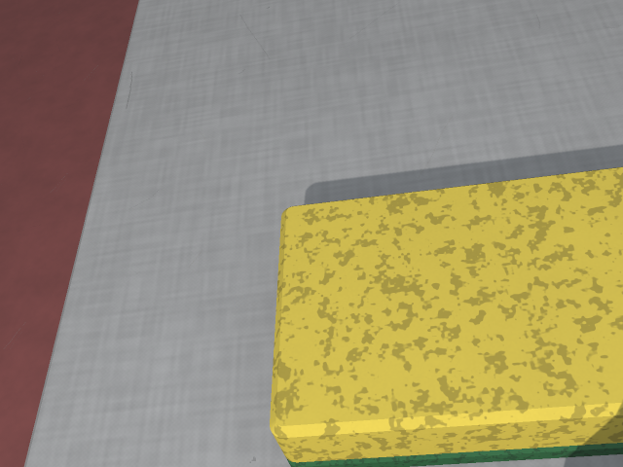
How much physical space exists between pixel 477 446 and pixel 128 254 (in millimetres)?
134

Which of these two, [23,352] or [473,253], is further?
[23,352]

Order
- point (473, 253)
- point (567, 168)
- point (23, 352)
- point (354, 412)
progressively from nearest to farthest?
point (354, 412), point (473, 253), point (567, 168), point (23, 352)

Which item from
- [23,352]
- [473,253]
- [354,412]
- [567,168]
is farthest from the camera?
[23,352]

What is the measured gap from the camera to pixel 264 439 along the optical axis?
190 millimetres

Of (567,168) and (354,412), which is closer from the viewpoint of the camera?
(354,412)

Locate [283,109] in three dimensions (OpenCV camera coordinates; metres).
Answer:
(-0.011, -0.048, 0.276)

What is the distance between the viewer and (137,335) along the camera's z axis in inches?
8.66

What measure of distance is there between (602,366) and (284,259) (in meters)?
0.085

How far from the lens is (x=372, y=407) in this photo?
0.535 ft

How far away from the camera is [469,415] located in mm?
158

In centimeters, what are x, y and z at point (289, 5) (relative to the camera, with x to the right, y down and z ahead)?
(-1.0, -10.4, 32.2)

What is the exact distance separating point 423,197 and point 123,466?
0.365ft

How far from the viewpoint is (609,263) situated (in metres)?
0.175

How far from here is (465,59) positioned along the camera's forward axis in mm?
274

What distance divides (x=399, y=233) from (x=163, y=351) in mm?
80

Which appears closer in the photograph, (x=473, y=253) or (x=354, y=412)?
(x=354, y=412)

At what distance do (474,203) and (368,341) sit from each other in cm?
5.1

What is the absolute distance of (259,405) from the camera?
7.74 inches

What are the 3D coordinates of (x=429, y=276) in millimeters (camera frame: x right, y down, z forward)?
(31, 11, 183)

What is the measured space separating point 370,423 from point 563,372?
0.147 ft

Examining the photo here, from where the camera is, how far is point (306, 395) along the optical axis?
0.168 m

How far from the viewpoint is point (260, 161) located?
25.9 cm
